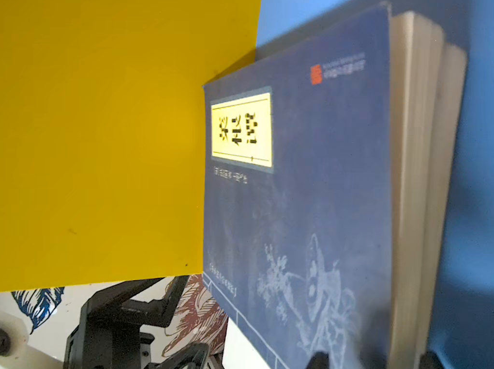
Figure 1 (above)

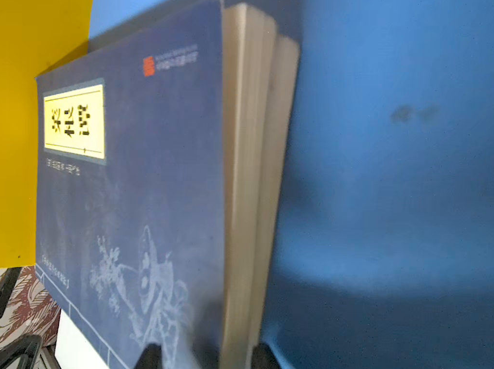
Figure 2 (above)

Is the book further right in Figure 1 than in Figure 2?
yes
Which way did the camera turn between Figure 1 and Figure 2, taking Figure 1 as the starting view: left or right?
right
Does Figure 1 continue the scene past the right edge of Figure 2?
no
